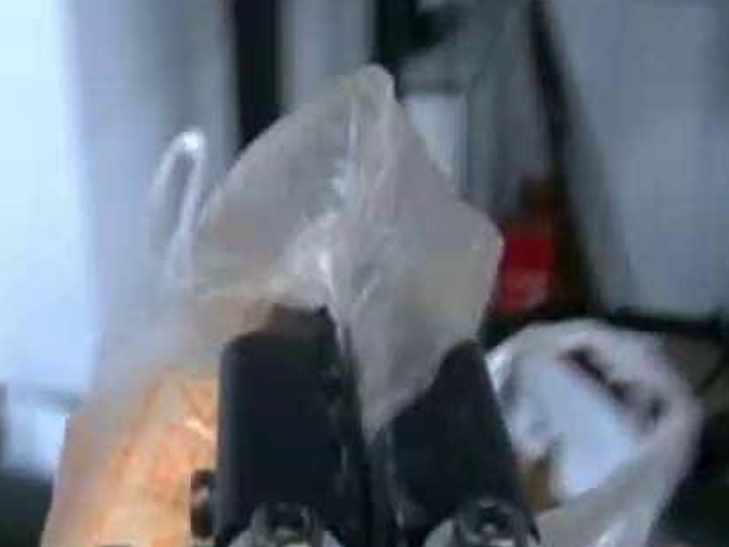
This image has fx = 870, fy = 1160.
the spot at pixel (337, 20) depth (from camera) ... 102.5 cm
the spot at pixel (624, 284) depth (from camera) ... 270.6 cm
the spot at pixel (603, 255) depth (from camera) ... 267.3 cm
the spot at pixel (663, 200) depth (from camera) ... 260.7 cm
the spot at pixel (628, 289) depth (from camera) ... 271.4 cm
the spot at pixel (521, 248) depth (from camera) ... 255.9 cm
